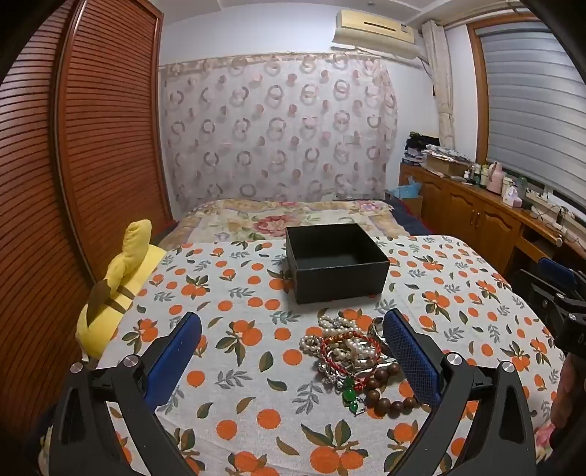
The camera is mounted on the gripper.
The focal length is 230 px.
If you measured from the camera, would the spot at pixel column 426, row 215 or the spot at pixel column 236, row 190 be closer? The spot at pixel column 426, row 215.
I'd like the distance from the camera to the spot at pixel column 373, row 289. 0.30m.
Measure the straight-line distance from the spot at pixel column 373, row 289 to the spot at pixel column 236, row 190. 2.05m.
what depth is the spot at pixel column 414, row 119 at 1.86m.
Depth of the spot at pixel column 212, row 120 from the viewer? 1.77m.
